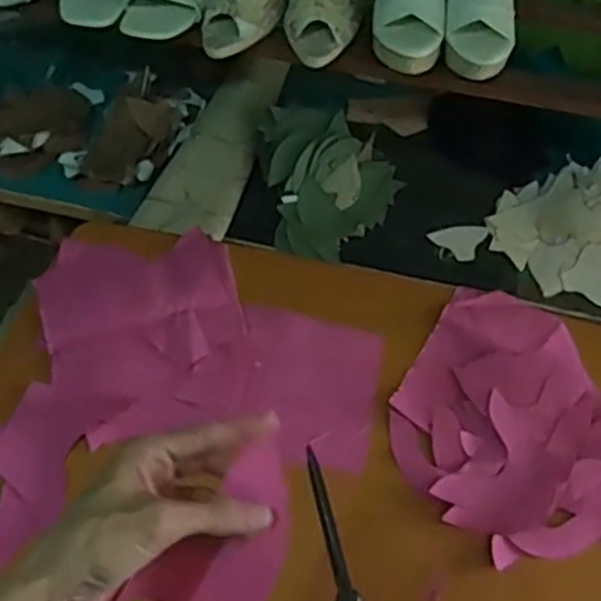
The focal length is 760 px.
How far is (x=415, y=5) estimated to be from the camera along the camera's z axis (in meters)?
0.843

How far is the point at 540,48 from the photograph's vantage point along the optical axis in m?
1.206

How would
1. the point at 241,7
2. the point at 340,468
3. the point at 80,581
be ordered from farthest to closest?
1. the point at 241,7
2. the point at 340,468
3. the point at 80,581

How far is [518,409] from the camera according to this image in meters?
0.811

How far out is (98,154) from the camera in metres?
1.086

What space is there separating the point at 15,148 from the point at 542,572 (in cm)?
88.2

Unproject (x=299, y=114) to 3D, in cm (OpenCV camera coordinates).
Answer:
(-0.1, -26.4, 106.4)

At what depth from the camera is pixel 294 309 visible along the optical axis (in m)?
0.883

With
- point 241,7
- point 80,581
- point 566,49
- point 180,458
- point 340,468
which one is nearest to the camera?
point 80,581

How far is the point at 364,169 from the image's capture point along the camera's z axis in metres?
1.071

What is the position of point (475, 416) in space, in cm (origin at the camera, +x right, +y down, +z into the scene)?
(18.6, 12.2, 81.1)

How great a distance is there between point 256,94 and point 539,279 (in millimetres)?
487

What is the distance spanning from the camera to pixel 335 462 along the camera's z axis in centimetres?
78.2

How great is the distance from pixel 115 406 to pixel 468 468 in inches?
14.66

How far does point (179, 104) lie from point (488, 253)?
510mm

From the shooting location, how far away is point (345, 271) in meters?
0.923

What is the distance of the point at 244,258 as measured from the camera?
3.039 feet

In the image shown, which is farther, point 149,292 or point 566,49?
point 566,49

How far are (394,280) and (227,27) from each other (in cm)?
35.9

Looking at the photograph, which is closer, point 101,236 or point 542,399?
point 542,399

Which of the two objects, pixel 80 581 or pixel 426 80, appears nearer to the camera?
pixel 80 581

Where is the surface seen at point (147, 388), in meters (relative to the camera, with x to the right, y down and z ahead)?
(-0.162, 0.093, 0.824)

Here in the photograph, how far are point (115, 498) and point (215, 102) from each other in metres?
0.773
